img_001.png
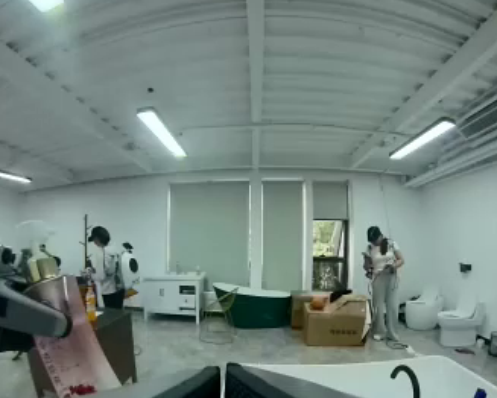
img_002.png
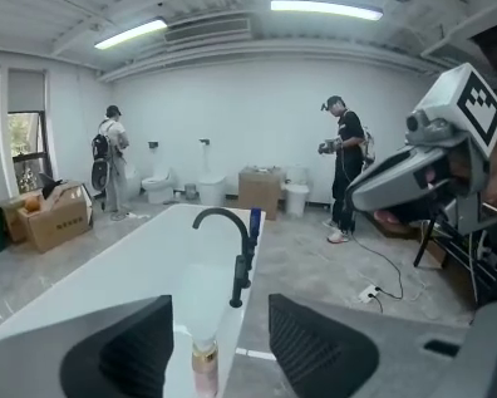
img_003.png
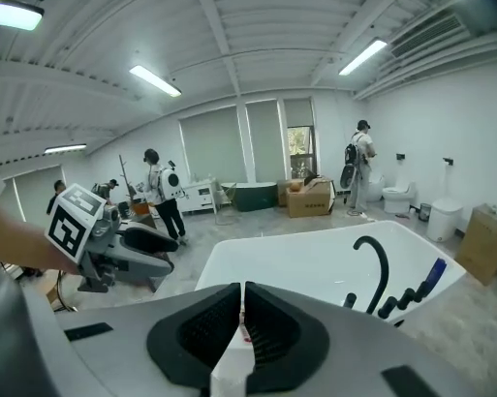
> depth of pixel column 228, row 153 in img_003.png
roughly 12.0 ft
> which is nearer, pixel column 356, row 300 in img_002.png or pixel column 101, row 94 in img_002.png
pixel column 356, row 300 in img_002.png
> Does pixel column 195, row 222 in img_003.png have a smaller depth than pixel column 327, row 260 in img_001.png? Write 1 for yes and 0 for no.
1
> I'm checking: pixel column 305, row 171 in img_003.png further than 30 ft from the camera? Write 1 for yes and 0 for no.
0
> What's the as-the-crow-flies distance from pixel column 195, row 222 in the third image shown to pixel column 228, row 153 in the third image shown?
roughly 6.3 ft
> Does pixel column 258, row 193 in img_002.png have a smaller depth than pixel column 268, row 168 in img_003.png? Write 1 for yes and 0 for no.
1
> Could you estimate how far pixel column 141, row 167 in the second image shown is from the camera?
roughly 12.5 ft
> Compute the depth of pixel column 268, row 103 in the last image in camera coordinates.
roughly 10.8 ft
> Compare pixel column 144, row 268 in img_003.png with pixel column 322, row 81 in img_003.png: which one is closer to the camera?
pixel column 144, row 268 in img_003.png
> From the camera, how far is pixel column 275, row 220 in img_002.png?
roughly 9.3 ft
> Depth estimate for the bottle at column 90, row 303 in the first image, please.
roughly 4.2 ft
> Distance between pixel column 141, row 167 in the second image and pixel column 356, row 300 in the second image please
roughly 14.4 ft
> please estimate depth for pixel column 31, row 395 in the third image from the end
roughly 3.1 ft
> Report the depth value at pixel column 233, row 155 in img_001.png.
roughly 13.5 ft
